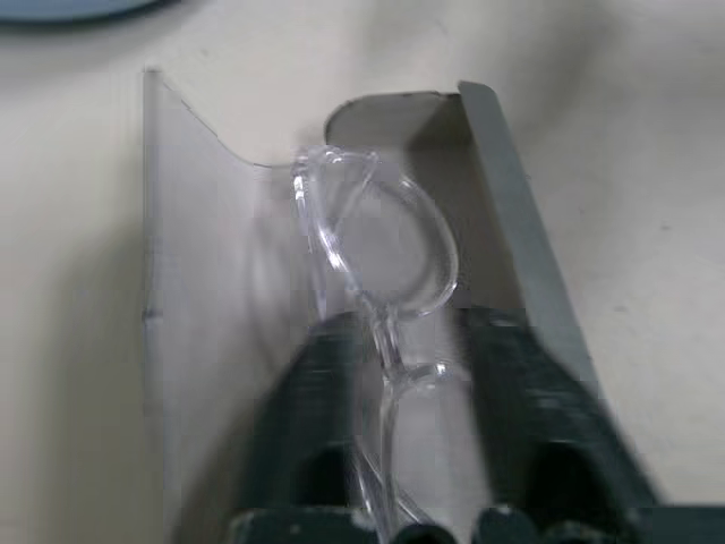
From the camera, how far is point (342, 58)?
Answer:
17.7 centimeters
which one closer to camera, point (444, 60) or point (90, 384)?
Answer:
point (90, 384)
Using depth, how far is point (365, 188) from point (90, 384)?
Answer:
9.6 centimeters
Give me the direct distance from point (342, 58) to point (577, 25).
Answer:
10.6 centimeters
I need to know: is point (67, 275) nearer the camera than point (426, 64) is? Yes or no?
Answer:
yes
